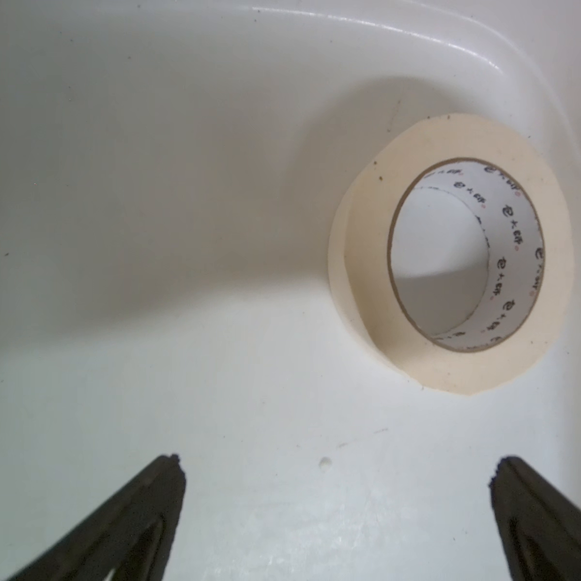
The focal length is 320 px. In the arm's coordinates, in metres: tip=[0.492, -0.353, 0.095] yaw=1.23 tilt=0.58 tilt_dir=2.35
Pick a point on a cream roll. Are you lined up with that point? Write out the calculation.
Cream roll: at (454, 373)
Where the gripper would land: (301, 404)
Offset right in the picture: about 0.063 m
Offset up in the picture: about 0.018 m
Picture right, in the arm's axes = (cos(yaw), sin(yaw)) = (cos(1.23), sin(1.23)) = (0.334, 0.942)
Picture up, in the arm's axes = (-sin(yaw), cos(yaw)) = (-0.942, 0.334)
Move = offset right * picture right + offset up * picture up = 0.063 * (0.334, 0.942) + 0.018 * (-0.942, 0.334) = (0.004, 0.065) m
Target = tip + move = (0.492, -0.353) + (0.004, 0.065) = (0.496, -0.288) m
Length of the move = sqrt(0.004^2 + 0.065^2) = 0.065 m
Lined up (within 0.02 m)? 0.065 >= 0.02, so no
